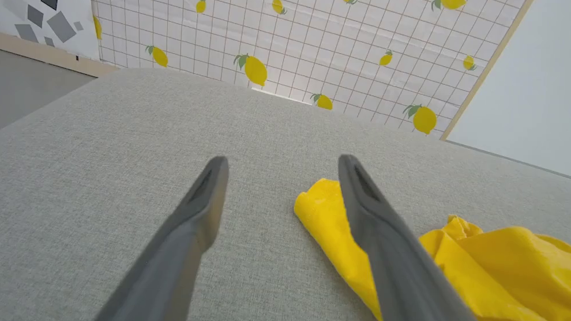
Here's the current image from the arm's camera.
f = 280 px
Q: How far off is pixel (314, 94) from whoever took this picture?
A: Roughly 94.2 centimetres
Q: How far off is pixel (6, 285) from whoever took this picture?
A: Roughly 15.6 centimetres
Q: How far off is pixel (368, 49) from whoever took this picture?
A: Roughly 83.8 centimetres
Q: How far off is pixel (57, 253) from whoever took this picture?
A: Roughly 17.7 centimetres
